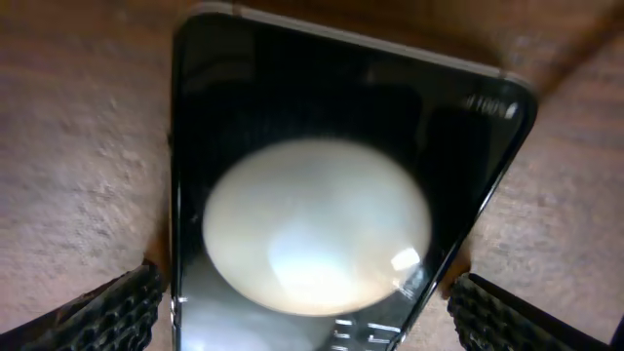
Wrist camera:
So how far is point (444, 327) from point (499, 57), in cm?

8.9 centimeters.

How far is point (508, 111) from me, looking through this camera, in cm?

6.8 centimeters.

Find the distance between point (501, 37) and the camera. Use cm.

6.6 centimeters.

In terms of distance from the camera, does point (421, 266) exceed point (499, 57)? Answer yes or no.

Yes.

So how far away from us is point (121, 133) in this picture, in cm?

7.6 centimeters.

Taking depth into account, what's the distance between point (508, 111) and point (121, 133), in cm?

9.0 centimeters.

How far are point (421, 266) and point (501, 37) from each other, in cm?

5.9 centimeters.

